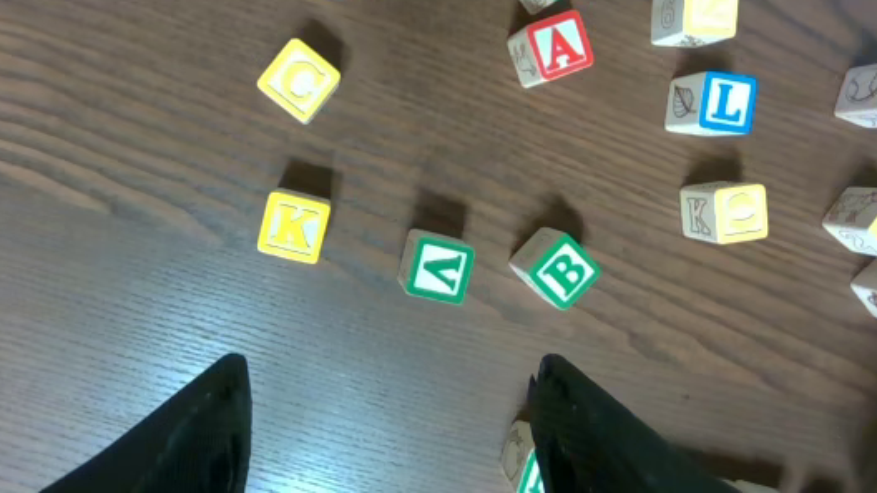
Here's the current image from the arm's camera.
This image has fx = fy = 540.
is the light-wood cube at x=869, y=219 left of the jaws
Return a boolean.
false
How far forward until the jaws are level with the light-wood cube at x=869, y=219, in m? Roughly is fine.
0.19 meters
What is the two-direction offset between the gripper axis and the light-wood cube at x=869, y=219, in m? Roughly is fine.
right 0.27 meters, then down 0.07 meters
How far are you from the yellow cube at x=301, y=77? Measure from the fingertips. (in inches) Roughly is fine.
8 inches
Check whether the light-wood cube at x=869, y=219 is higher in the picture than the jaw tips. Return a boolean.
true
